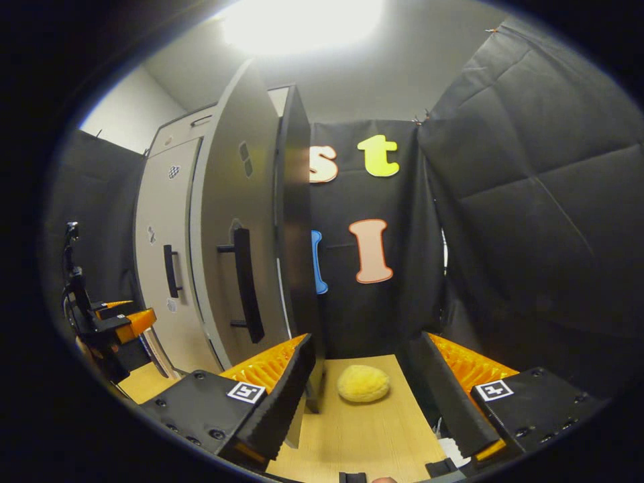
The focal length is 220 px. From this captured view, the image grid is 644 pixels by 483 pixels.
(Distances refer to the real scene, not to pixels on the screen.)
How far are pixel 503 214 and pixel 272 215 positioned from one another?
58.7 centimetres

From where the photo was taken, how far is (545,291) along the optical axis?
0.27m

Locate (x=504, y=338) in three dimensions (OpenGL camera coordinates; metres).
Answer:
(0.533, -0.342, -0.402)

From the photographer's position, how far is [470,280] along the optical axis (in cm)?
62.3

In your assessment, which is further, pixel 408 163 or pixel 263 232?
pixel 408 163

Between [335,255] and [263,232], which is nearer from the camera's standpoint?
[263,232]

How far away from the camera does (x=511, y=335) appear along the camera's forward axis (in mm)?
373

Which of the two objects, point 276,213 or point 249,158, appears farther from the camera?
point 276,213

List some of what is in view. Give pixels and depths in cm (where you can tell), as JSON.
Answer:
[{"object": "yellow sponge", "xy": [363, 383], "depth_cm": 49.1}, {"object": "wooden floor", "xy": [365, 436]}]

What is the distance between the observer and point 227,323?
0.702ft

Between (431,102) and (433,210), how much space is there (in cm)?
80.1

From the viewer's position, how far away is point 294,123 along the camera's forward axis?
50.0cm

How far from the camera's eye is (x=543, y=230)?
0.28m

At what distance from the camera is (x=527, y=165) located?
29.9 centimetres

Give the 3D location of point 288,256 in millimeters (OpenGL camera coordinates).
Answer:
(-70, -35, -441)

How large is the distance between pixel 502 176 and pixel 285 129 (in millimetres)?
582

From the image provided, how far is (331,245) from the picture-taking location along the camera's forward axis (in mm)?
910

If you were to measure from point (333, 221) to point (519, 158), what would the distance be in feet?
2.47
